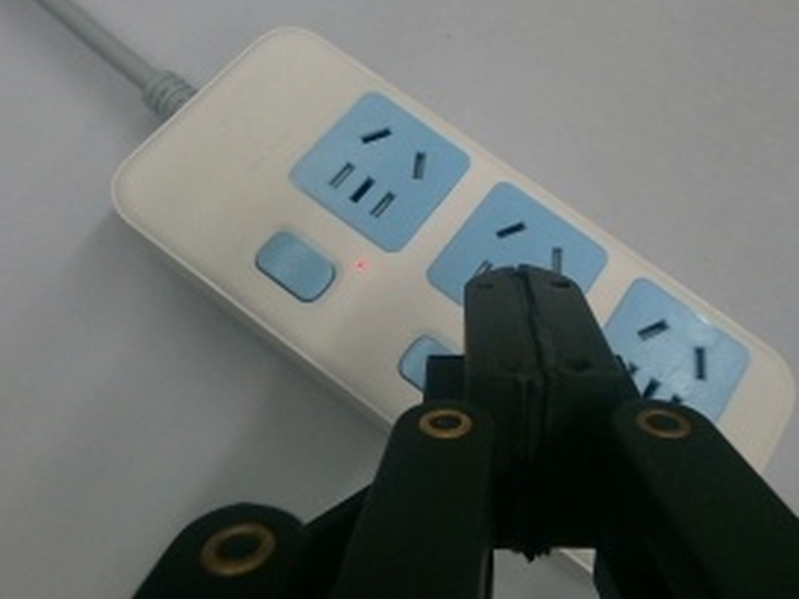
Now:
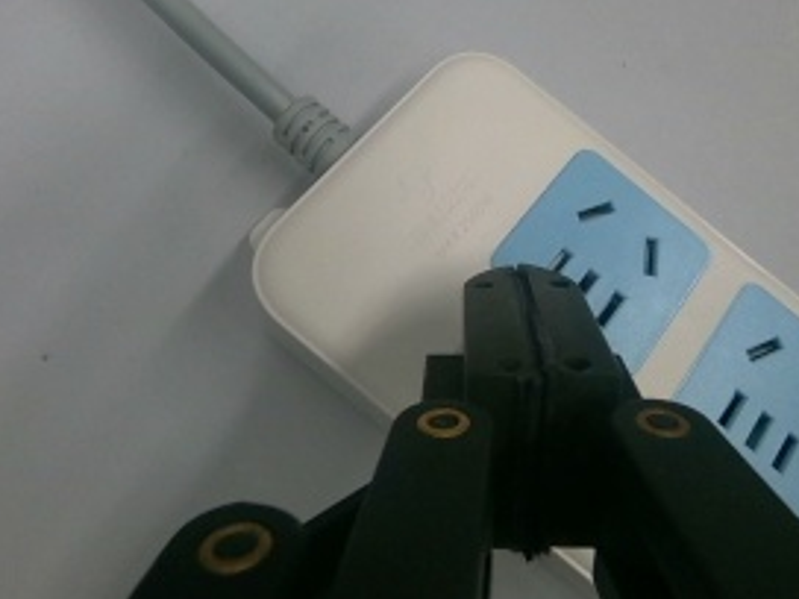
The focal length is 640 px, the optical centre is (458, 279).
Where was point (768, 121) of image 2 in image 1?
[574, 73]
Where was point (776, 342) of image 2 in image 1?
[522, 224]
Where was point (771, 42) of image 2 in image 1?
[580, 10]
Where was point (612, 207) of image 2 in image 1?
[390, 131]
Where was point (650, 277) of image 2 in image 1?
[417, 180]
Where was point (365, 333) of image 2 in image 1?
[193, 228]
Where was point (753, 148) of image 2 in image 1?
[560, 94]
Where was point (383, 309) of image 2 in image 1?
[207, 211]
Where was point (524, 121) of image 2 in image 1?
[323, 74]
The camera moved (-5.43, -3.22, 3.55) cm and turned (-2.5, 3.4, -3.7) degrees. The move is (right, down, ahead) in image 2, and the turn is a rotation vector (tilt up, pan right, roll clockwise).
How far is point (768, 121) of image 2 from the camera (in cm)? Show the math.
Match in image 1: (574, 73)
Lens distortion: small
Corrected for the turn = (574, 73) rotated by (2.5, -3.4, 3.7) degrees = (551, 51)
Parallax in x = 551 - 768 = -217 px
Pixels from centre = 551 - 458 = 93 px
Depth = (focal length * move right - pixels from centre * move ahead) / parallax = (640 * (-5.43) - 93 * 3.55) / (-217) = (-3475.2 - 330.15) / (-217) = -3805.35 / (-217) = 17.5 cm
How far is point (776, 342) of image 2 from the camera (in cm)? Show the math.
Match in image 1: (522, 224)
Lens distortion: small
Corrected for the turn = (522, 224) rotated by (2.5, -3.4, 3.7) degrees = (488, 199)
Parallax in x = 488 - 776 = -288 px
Pixels from centre = 488 - 458 = 30 px
Depth = (focal length * move right - pixels from centre * move ahead) / parallax = (640 * (-5.43) - 30 * 3.55) / (-288) = (-3475.2 - 106.5) / (-288) = -3581.7 / (-288) = 12.4 cm
